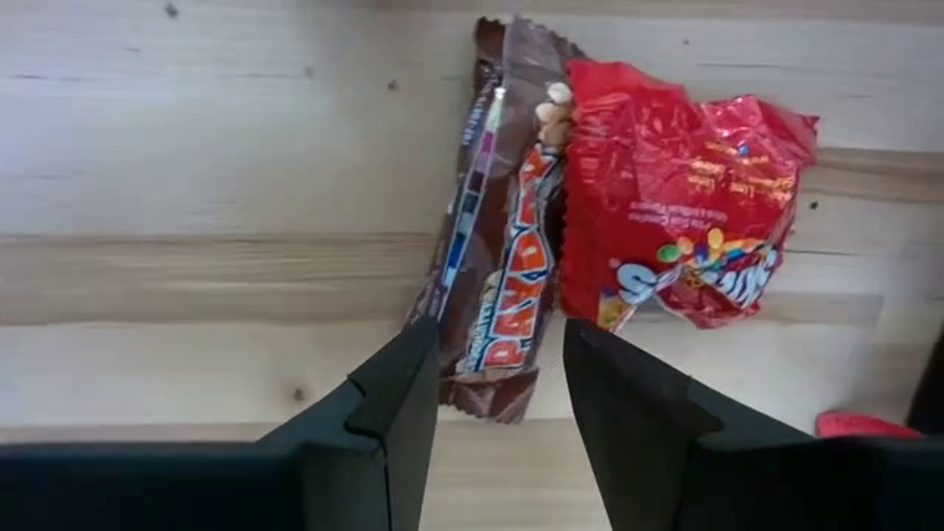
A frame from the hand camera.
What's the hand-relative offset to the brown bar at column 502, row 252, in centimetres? 0.3 cm to the left, 2.0 cm up and 0.5 cm forward from the fingertips.
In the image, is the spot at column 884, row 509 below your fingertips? Yes.
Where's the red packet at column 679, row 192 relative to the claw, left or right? Hmm, right.
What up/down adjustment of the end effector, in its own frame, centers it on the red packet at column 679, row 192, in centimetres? Shift 3.3 cm up to line up.
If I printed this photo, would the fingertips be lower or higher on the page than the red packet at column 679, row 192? In the photo, the fingertips appear lower than the red packet at column 679, row 192.
